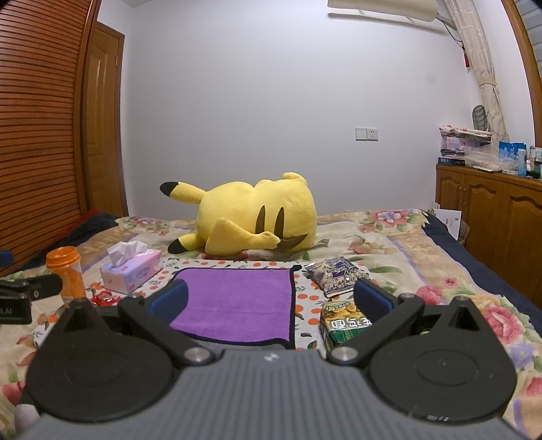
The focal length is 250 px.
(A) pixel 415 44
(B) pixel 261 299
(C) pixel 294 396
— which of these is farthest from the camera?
(A) pixel 415 44

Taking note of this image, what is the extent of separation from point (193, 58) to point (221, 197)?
156.3 cm

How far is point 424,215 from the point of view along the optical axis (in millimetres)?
961

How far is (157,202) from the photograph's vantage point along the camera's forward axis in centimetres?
195.7

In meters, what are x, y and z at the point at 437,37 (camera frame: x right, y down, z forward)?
(1.394, -1.563, 1.330)

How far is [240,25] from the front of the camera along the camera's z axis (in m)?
1.518

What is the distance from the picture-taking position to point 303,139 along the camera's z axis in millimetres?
1720

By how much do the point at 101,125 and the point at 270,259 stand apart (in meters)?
1.799

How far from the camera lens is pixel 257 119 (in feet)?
5.618

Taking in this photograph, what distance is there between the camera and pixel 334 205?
5.959 ft

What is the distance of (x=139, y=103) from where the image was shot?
1750 millimetres

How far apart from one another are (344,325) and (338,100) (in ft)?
5.524

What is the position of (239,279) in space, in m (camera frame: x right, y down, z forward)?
(-0.078, 0.134, 0.580)

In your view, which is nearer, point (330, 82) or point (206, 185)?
point (330, 82)

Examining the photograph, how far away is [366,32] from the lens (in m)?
1.435

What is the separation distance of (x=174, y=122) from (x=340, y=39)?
145.0 cm

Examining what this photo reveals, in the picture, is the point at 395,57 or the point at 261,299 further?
the point at 395,57

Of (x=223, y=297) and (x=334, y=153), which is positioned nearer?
(x=223, y=297)

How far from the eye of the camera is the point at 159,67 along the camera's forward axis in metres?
1.655

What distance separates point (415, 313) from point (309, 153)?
1.762m

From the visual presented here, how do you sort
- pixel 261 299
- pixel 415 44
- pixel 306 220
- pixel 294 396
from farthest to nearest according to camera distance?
pixel 415 44 > pixel 306 220 > pixel 261 299 > pixel 294 396

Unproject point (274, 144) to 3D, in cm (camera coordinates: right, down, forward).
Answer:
(1.6, -55.7, 175.0)

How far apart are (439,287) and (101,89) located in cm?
237.7
